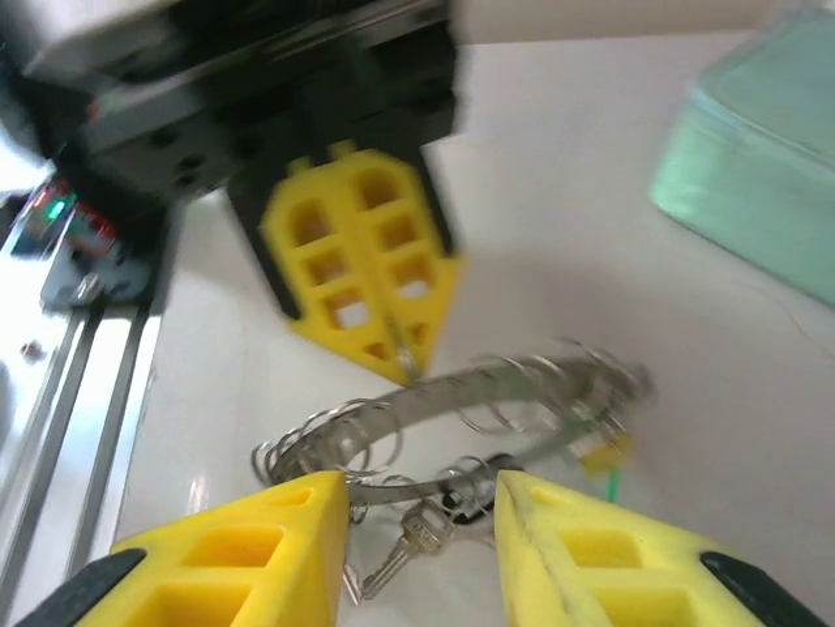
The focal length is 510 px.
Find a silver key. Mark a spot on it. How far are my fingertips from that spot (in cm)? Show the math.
Where the fingertips would meet: pixel (422, 497), depth ≈ 9.4 cm
Silver key: pixel (427, 528), depth ≈ 24.7 cm
Forward = object depth − fingertip depth = 24.7 − 9.4 = 15.3 cm
Right of the fingertips ≈ 0.5 cm
Down from the fingertips ≈ 7.0 cm
Straight-line distance = √(forward² + right² + down²) = √(15.3² + 0.5² + 7.0²) = 16.8 cm
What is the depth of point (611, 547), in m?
0.07
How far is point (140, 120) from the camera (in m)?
0.12
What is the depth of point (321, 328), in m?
0.13
